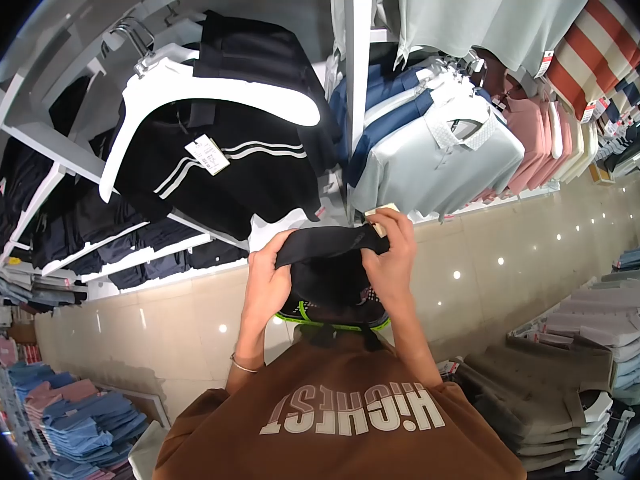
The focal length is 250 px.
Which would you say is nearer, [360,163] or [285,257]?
[285,257]

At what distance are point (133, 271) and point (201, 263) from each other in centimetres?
62.0

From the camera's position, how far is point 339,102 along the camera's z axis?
565 mm

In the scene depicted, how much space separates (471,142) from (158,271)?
172.4 centimetres

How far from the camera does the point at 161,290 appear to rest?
1444 millimetres

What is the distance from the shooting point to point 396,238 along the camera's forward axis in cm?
30.8

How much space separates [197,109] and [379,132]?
378mm

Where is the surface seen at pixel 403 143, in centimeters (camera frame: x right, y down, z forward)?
(17.7, -20.9, 47.6)

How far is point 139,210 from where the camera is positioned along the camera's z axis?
0.531 m

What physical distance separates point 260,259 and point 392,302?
0.605 feet

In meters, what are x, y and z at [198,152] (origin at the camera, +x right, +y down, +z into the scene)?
(-0.230, -0.166, 0.404)

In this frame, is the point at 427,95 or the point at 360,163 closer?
the point at 427,95

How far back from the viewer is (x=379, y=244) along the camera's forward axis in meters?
0.354

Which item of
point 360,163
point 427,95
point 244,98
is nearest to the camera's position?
point 244,98

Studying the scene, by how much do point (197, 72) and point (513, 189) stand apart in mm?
1000

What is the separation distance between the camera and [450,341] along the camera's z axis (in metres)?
1.291

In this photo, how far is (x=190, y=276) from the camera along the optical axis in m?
1.400

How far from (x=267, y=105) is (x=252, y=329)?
30.6 cm

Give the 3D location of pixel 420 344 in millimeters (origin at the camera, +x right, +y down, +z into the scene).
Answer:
(151, 158, 324)

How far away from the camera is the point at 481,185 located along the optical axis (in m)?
0.670

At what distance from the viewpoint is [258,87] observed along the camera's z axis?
0.290 m

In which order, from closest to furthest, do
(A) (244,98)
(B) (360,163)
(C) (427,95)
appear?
(A) (244,98) < (C) (427,95) < (B) (360,163)
